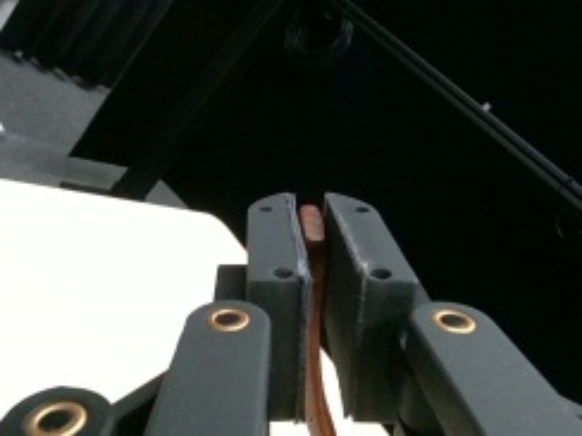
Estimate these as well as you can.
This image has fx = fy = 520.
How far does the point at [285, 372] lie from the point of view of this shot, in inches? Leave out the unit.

3

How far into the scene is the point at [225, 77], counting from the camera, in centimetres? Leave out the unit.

159

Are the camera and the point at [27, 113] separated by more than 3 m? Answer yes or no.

No

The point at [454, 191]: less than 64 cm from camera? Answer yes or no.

No

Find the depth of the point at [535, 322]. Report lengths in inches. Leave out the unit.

49

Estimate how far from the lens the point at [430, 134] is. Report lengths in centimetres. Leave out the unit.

138

